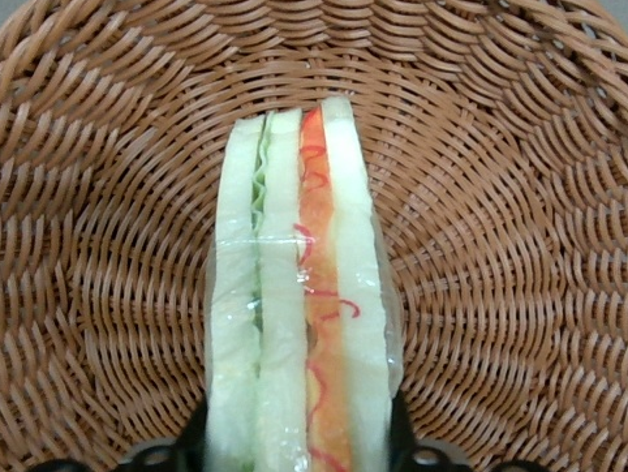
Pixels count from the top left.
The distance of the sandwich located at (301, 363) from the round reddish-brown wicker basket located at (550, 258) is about 0.138 m.
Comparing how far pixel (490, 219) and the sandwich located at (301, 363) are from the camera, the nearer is the sandwich located at (301, 363).
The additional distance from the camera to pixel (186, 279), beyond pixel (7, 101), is 0.046 m.
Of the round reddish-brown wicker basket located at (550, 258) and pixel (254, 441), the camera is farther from the round reddish-brown wicker basket located at (550, 258).
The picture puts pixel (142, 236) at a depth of 0.220 m.
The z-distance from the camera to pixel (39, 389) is 0.218 m.
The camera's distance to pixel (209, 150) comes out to 0.214 m.
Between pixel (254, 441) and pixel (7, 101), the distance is 0.141 m.
